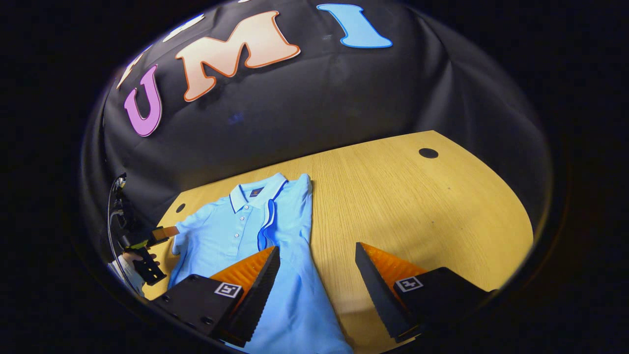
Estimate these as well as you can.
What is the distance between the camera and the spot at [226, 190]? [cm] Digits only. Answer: 44.0
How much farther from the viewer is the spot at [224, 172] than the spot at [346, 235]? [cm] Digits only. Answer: 26.5
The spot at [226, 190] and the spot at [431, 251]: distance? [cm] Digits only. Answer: 53.2
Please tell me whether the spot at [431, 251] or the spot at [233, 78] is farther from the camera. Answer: spot at [233, 78]
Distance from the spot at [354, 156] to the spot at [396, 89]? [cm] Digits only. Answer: 28.6
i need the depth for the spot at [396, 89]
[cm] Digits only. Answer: 35.6
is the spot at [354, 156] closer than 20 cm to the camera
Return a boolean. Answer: False
